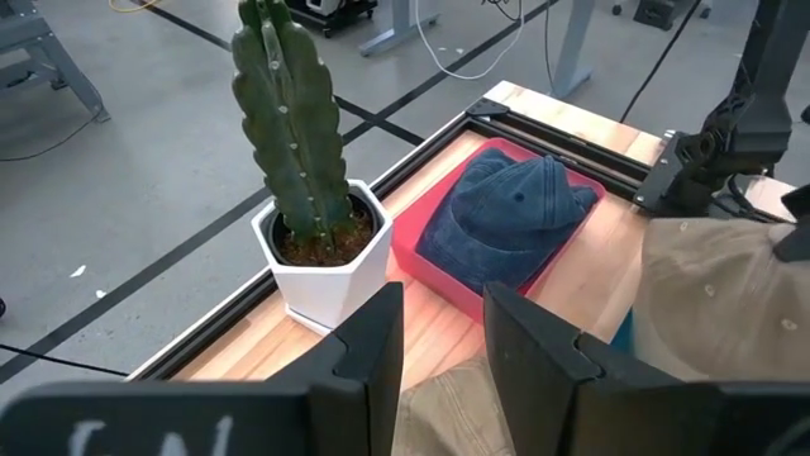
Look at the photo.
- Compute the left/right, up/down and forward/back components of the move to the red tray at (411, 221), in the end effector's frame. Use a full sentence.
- The fingertips will meet the red tray at (411, 221) after a gripper-frame move of 0.7 centimetres to the left, 11.8 centimetres down and 42.1 centimetres forward.
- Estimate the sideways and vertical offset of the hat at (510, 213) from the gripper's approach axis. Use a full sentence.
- The sideways and vertical offset from the gripper's axis to the hat at (510, 213) is 10.4 centimetres to the right and 8.3 centimetres down.
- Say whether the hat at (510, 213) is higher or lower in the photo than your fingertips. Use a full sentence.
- The hat at (510, 213) is higher in the photo.
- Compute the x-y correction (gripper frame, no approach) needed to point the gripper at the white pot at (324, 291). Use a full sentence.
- In the gripper frame, pointing the fingers straight at the white pot at (324, 291) calls for a shift of 9.6 centimetres to the left and 14.4 centimetres down.
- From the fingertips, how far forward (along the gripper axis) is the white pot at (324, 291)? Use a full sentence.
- Along the tool axis, the white pot at (324, 291) sits beyond the tool tip by 27.3 centimetres.
